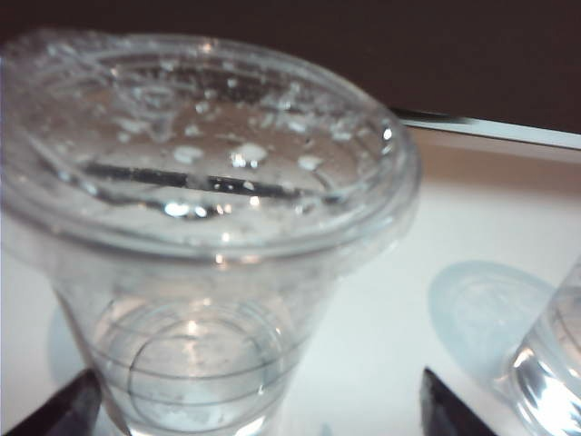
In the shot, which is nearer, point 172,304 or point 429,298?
point 172,304

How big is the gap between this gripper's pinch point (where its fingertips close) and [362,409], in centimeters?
10.4

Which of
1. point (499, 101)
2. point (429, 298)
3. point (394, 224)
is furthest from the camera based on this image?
point (499, 101)

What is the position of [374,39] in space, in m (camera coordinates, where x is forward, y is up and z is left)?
(0.368, 0.160, -0.068)

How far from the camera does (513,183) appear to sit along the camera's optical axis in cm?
38.1

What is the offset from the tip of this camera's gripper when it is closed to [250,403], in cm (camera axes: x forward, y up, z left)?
(7.8, -3.9, 1.1)

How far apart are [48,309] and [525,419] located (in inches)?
8.90

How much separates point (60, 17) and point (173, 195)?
0.669ft

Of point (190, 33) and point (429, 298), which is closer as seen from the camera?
point (429, 298)

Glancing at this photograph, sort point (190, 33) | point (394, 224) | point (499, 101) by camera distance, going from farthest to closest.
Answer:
point (499, 101)
point (190, 33)
point (394, 224)

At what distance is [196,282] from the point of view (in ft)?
0.712

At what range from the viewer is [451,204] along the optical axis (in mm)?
332

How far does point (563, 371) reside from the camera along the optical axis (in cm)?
17.2

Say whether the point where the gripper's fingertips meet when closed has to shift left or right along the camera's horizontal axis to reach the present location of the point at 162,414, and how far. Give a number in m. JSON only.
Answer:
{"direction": "left", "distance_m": 0.044}

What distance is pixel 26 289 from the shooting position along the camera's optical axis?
0.651 feet

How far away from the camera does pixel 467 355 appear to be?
8.44 inches

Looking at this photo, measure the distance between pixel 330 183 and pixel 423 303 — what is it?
0.398 ft

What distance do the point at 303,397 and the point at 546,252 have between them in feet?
0.738

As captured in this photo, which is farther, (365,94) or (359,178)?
(365,94)

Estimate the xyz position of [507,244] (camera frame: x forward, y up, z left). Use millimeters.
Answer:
(301, -19, -153)

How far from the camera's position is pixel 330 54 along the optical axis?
37.4cm

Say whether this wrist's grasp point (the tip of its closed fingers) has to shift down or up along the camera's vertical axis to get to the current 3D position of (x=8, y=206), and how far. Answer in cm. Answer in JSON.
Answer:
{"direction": "up", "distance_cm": 4.5}

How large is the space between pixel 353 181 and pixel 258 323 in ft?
0.538

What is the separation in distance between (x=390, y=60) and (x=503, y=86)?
0.118 meters

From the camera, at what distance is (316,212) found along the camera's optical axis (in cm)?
28.8

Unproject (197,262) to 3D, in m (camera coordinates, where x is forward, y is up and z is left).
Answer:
(0.225, -0.023, 0.055)

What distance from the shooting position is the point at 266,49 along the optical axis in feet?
1.205
